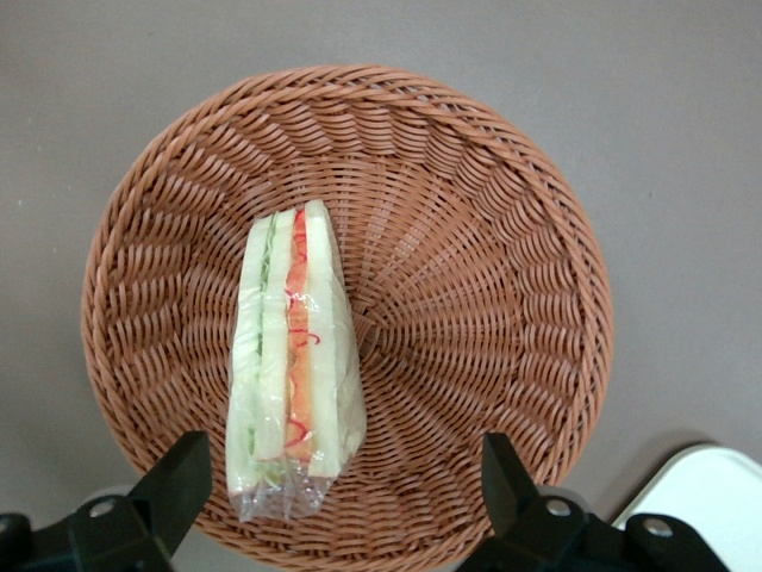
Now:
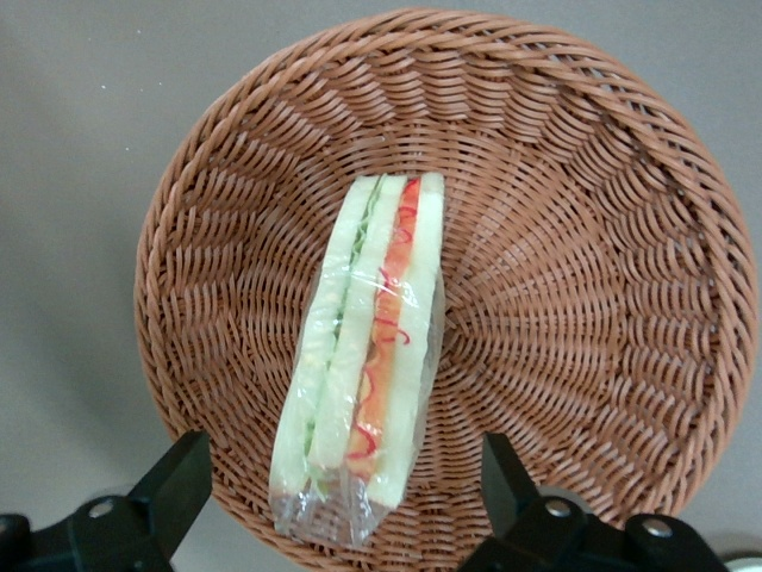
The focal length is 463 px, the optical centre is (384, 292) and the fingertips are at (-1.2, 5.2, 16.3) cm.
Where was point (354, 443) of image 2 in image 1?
[289, 434]
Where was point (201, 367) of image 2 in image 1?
[167, 421]
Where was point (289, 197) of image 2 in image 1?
[206, 252]
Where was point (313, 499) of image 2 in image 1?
[265, 489]
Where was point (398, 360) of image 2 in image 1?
[313, 358]
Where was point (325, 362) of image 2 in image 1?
[253, 376]
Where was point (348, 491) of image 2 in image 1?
[290, 472]
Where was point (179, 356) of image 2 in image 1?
[143, 417]
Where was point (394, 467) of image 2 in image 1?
[326, 443]
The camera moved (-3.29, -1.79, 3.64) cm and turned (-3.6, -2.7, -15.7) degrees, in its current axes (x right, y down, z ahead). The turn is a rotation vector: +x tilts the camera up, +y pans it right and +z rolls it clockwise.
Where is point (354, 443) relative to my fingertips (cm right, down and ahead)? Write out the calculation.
Match in image 1: (289, 434)
Lens distortion: small
Without the rotation = (289, 434) rotated by (3.6, 2.7, 15.7) degrees = (283, 375)
Disparity in x = 283 - 354 = -71 px
Pixels from centre = 283 - 384 = -101 px
Depth = (focal length * move right - pixels from centre * move ahead) / disparity = (463 * (-3.29) - (-101) * 3.64) / (-71) = (-1523.27 - (-367.64)) / (-71) = -1155.63 / (-71) = 16.3 cm
Right of the camera = (x - centre x) * depth / focal length = (354 - 384) * 16.3 / 463 = -1.1 cm
Down from the camera = (y - centre y) * depth / focal length = (443 - 292) * 16.3 / 463 = 5.3 cm
Offset = (right, down, depth) - fingertips = (-1.1, 5.3, 16.3) - (-1.2, 5.2, 16.3) = (0.1, 0.1, 0.0) cm
Would closing now pinch that exact spot? yes
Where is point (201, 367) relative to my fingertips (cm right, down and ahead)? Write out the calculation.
Match in image 1: (167, 421)
Lens distortion: small
Without the rotation = (167, 421) rotated by (3.6, 2.7, 15.7) degrees = (173, 330)
Disparity in y = 330 - 367 = -37 px
Pixels from centre = 330 - 292 = 38 px
Depth = (focal length * move down - pixels from centre * move ahead) / disparity = (463 * (-1.79) - 38 * 3.64) / (-37) = (-828.77 - 138.32) / (-37) = -967.09 / (-37) = 26.1 cm
Right of the camera = (x - centre x) * depth / focal length = (201 - 384) * 26.1 / 463 = -10.3 cm
Down from the camera = (y - centre y) * depth / focal length = (367 - 292) * 26.1 / 463 = 4.2 cm
Offset = (right, down, depth) - fingertips = (-10.3, 4.2, 26.1) - (-1.2, 5.2, 16.3) = (-9.1, -1.0, 9.8) cm
Would closing now pinch that exact spot? no
